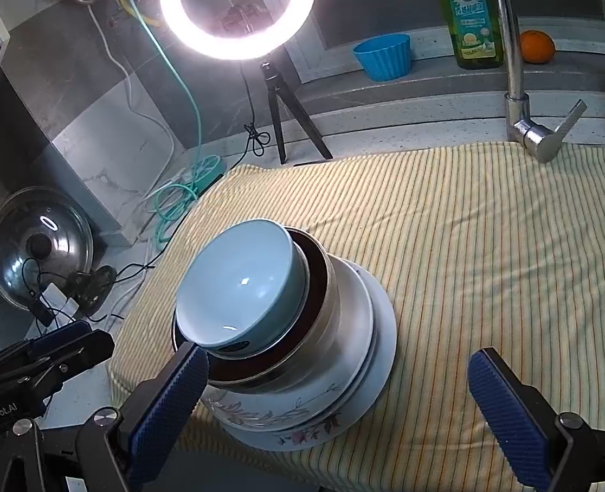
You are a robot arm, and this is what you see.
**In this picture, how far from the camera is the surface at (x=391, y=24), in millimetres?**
About 528 mm from the camera.

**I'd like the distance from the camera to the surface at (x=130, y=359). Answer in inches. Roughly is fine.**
It's 16 in away.

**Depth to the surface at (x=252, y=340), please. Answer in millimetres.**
Roughly 196 mm from the viewpoint.

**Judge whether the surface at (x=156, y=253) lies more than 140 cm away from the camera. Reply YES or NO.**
NO.

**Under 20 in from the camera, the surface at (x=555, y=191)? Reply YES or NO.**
YES.

